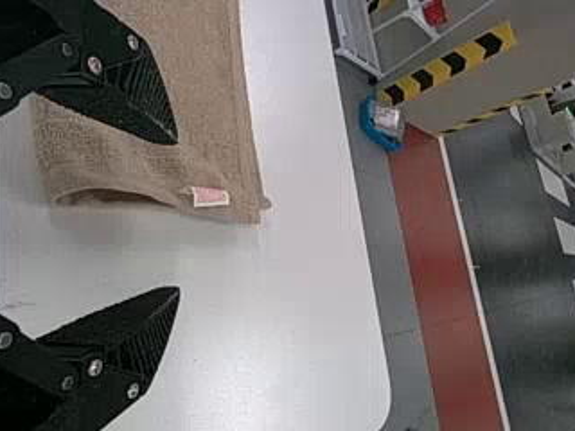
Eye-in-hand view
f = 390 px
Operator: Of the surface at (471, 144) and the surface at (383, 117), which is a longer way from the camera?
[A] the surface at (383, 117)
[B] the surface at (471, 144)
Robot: [B] the surface at (471, 144)
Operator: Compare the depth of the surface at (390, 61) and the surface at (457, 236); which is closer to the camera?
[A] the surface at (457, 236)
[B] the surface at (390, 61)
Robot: [B] the surface at (390, 61)
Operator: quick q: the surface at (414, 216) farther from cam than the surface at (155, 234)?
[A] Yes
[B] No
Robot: [A] Yes
